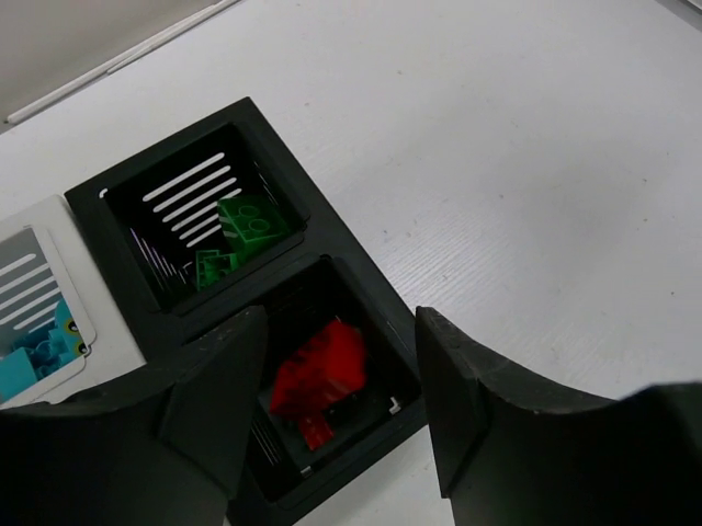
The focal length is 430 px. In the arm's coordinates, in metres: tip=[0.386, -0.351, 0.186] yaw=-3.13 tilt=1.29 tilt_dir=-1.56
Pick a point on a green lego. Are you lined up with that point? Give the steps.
Green lego: at (255, 225)
Going straight down, the gripper lands at: (349, 385)
Error right in the image ~ -0.056 m
Error up in the image ~ 0.087 m
Image right, in the arm's axes = (cos(yaw), sin(yaw)) = (cos(-3.13), sin(-3.13)) = (-1.000, -0.012)
Image up, in the arm's axes = (-sin(yaw), cos(yaw)) = (0.012, -1.000)
Move = error right * image right + error up * image up = -0.056 * (-1.000, -0.012) + 0.087 * (0.012, -1.000) = (0.057, -0.086) m
New position = tip + move = (0.386, -0.351) + (0.057, -0.086) = (0.443, -0.437) m
Distance to move = sqrt(0.057**2 + (-0.086)**2) = 0.103 m
Lined up (within 0.02 m)? 0.103 >= 0.02, so no
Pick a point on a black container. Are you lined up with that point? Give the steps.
Black container: at (315, 278)
Going straight down, the gripper lands at: (349, 385)
Error right in the image ~ -0.014 m
Error up in the image ~ 0.035 m
Image right, in the arm's axes = (cos(yaw), sin(yaw)) = (cos(-3.13), sin(-3.13)) = (-1.000, -0.012)
Image up, in the arm's axes = (-sin(yaw), cos(yaw)) = (0.012, -1.000)
Move = error right * image right + error up * image up = -0.014 * (-1.000, -0.012) + 0.035 * (0.012, -1.000) = (0.014, -0.035) m
New position = tip + move = (0.386, -0.351) + (0.014, -0.035) = (0.400, -0.386) m
Distance to move = sqrt(0.014**2 + (-0.035)**2) = 0.038 m
Lined up (within 0.02 m)? 0.038 >= 0.02, so no
